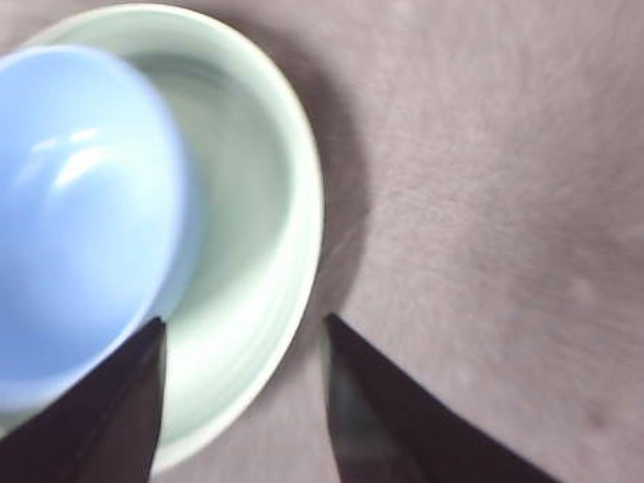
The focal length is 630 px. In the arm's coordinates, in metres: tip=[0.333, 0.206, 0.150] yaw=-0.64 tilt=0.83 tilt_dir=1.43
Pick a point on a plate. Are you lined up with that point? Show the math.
Plate: pixel (265, 189)
Where the gripper would land if lowered vertically: (400, 371)
Gap right in the picture: about -0.046 m
Gap up in the picture: about 0.070 m
Picture right, in the arm's axes = (cos(yaw), sin(yaw)) = (cos(-0.64), sin(-0.64)) = (0.802, -0.597)
Picture up, in the arm's axes = (-sin(yaw), cos(yaw)) = (0.597, 0.802)
Move = gap right * picture right + gap up * picture up = -0.046 * (0.802, -0.597) + 0.070 * (0.597, 0.802) = (0.005, 0.084) m
Goal = tip + move = (0.333, 0.206) + (0.005, 0.084) = (0.338, 0.290) m
Distance to move = sqrt(0.005^2 + 0.084^2) = 0.084 m
Lined up (within 0.02 m)? 0.084 >= 0.02, so no
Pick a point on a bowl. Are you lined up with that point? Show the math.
Bowl: pixel (34, 216)
Where the gripper would land if lowered vertically: (400, 371)
Gap right in the picture: about -0.156 m
Gap up in the picture: about 0.069 m
Picture right, in the arm's axes = (cos(yaw), sin(yaw)) = (cos(-0.64), sin(-0.64)) = (0.802, -0.597)
Picture up, in the arm's axes = (-sin(yaw), cos(yaw)) = (0.597, 0.802)
Move = gap right * picture right + gap up * picture up = -0.156 * (0.802, -0.597) + 0.069 * (0.597, 0.802) = (-0.084, 0.148) m
Goal = tip + move = (0.333, 0.206) + (-0.084, 0.148) = (0.249, 0.354) m
Distance to move = sqrt((-0.084)^2 + 0.148^2) = 0.170 m
Lined up (within 0.02 m)? 0.170 >= 0.02, so no
